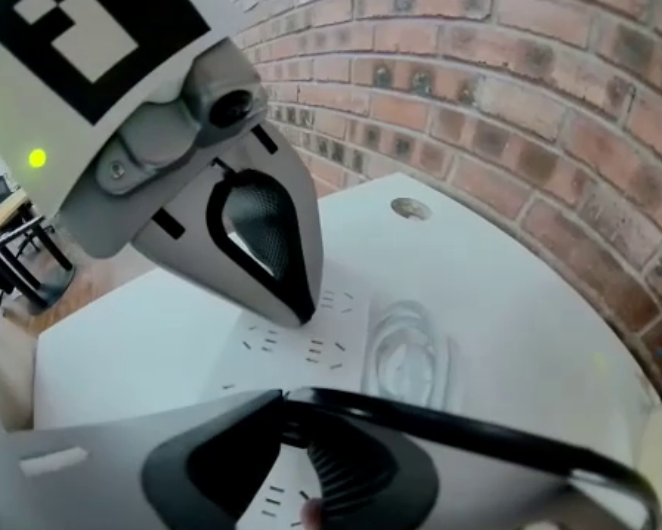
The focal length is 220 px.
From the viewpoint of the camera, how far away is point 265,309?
0.407ft

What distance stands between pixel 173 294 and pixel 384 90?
0.447 metres

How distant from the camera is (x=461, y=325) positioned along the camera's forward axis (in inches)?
7.35

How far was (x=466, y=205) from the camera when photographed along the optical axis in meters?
0.333

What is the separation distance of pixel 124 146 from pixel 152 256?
0.053m

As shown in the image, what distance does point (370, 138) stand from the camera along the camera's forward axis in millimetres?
418

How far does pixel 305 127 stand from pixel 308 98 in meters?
0.081

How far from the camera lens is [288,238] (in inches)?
5.24

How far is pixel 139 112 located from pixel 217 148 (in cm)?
4.3

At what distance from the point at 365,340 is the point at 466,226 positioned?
24.5 centimetres

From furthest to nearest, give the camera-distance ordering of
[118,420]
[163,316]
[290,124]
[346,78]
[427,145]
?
[290,124], [346,78], [427,145], [163,316], [118,420]

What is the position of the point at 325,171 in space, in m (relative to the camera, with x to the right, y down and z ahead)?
(-0.010, -0.248, 0.575)

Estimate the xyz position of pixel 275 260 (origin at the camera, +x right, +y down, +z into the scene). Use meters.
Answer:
(-0.036, -0.003, 0.142)

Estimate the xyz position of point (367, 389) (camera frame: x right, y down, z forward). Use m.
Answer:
(0.024, 0.075, 0.124)

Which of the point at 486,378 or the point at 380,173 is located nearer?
the point at 486,378

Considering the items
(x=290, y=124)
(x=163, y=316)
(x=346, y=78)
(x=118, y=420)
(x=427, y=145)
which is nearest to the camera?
(x=118, y=420)

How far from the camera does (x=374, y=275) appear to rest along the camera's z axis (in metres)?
0.222

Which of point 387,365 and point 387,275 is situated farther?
point 387,275

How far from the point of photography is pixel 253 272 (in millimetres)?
119

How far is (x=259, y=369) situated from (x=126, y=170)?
132 mm

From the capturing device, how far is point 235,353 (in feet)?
0.437

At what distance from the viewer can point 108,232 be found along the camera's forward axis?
0.074 metres

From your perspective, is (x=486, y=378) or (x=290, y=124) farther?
(x=290, y=124)
